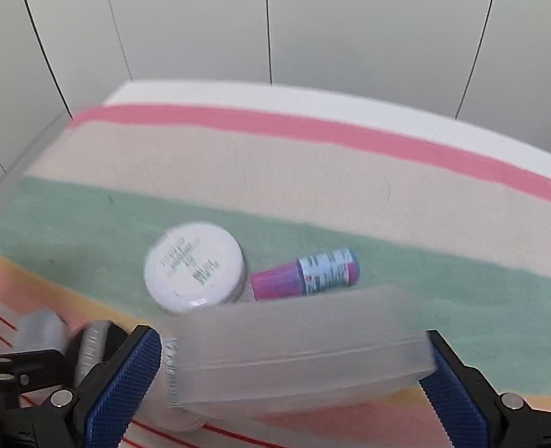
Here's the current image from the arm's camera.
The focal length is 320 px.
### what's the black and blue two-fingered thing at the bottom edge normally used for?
It's a gripper, used for grasping and holding objects.

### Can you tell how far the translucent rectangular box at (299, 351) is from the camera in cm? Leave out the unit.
10

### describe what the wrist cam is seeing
A gripper is around a whitish translucent box-like object, with a round white item, a small purple and light blue cylinder and a few other items nearby on a striped surface, and grey panels behind.

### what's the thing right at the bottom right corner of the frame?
It's a black and blue gripper finger with a metal screw in it.

